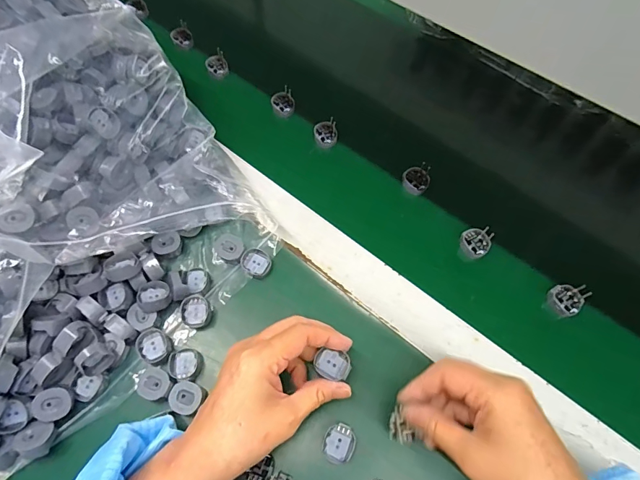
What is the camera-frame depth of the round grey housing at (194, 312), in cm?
37.2
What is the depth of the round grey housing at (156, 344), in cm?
35.8
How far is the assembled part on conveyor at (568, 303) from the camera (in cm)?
38.4
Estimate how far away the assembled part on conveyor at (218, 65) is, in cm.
51.6
